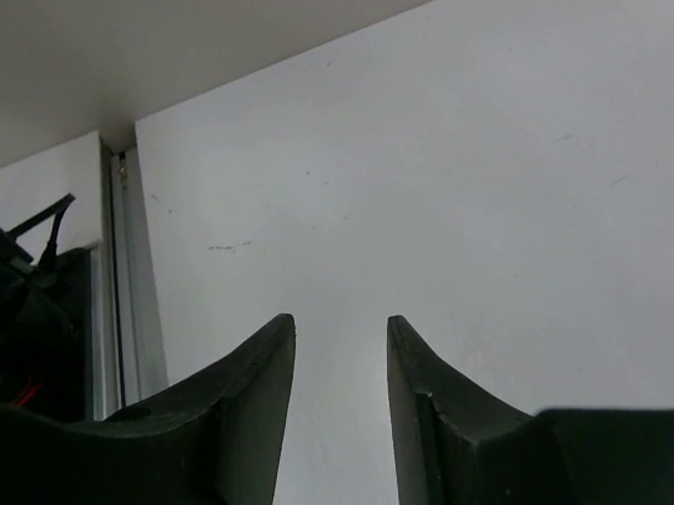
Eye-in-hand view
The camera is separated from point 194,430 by 6.5 centimetres.
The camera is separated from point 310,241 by 41.5 centimetres.
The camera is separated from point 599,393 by 28.3 centimetres.
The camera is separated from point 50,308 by 37.5 centimetres.
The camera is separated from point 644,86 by 43.5 centimetres.
